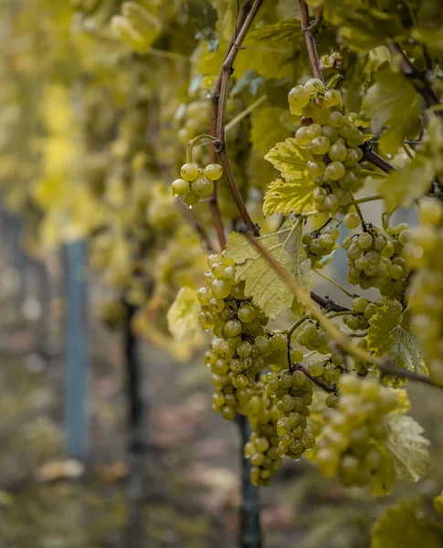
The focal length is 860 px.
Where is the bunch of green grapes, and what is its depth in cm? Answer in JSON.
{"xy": [232, 336], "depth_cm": 70.0}
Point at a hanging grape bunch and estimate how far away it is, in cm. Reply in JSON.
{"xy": [328, 144], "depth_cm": 63.5}
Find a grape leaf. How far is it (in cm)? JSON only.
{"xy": [265, 273], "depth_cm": 68.9}
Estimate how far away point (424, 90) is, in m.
0.64
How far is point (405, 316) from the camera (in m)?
0.73
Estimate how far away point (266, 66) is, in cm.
86.7
